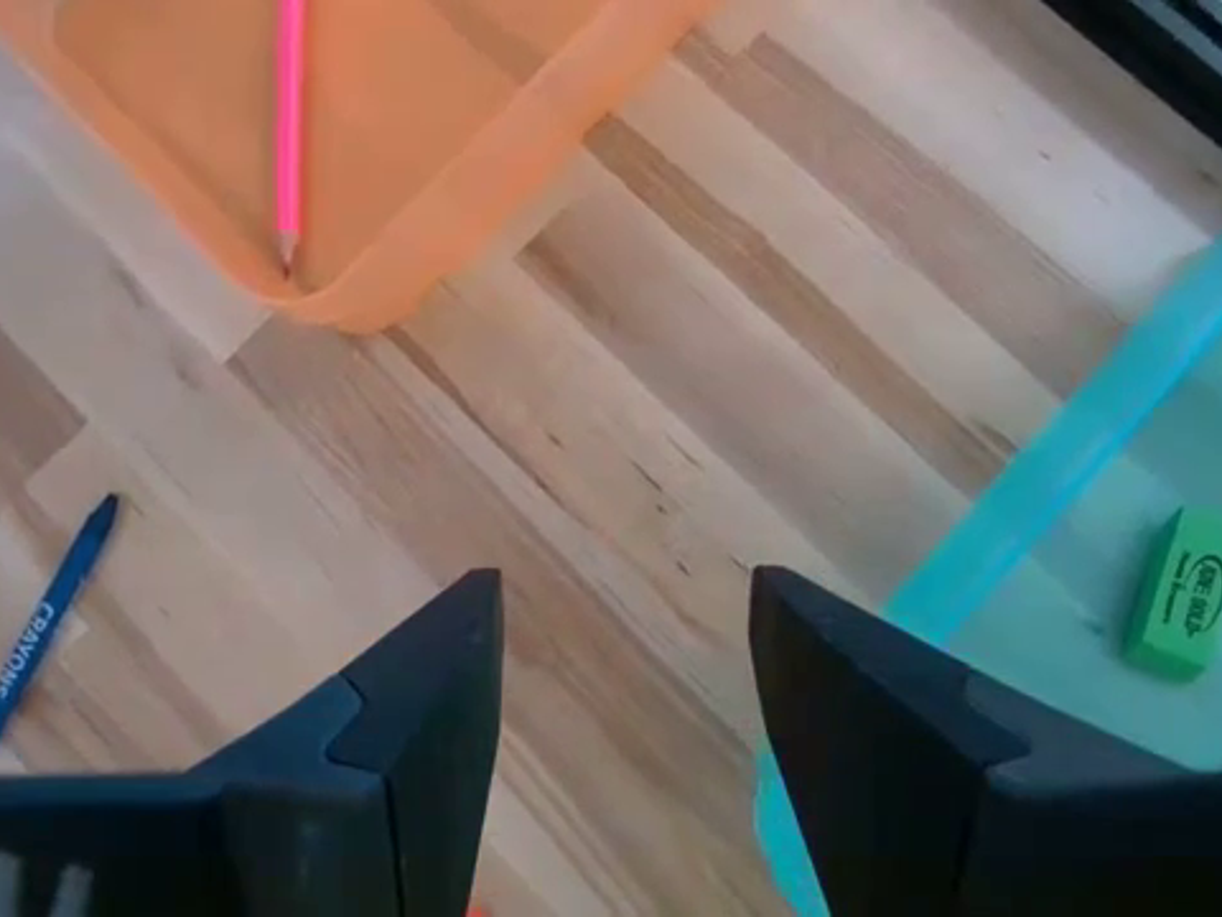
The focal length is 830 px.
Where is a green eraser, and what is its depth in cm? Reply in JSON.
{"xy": [1182, 592], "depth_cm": 24.2}
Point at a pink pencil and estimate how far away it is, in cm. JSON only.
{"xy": [286, 128], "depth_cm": 26.9}
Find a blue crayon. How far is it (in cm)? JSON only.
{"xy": [44, 625], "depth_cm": 25.8}
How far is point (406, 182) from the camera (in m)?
0.28
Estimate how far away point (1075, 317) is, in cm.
26.1
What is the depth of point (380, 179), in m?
0.28
